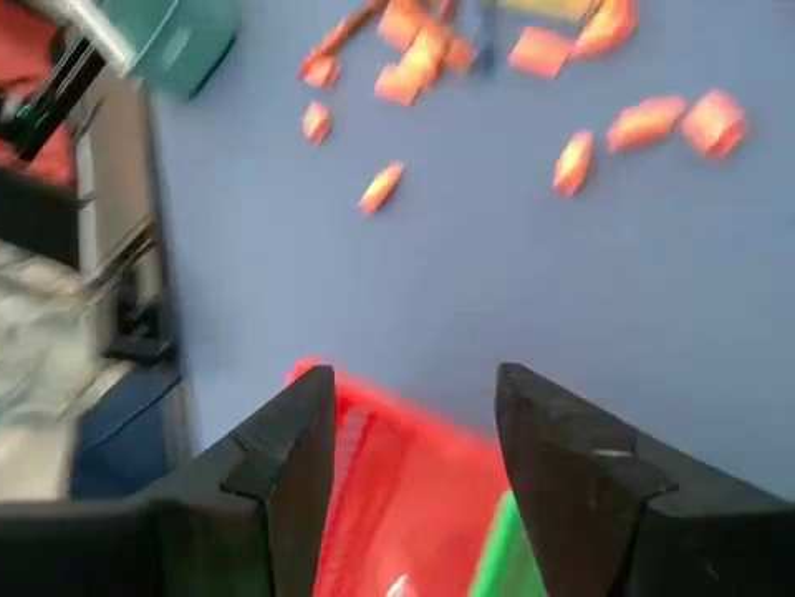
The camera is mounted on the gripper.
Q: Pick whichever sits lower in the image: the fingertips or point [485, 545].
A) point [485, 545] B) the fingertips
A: A)
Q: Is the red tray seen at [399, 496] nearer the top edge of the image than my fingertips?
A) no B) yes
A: A)
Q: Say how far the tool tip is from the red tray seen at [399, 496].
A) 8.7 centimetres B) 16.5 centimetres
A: B)
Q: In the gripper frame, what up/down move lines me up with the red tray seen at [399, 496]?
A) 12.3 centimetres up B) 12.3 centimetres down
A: B)
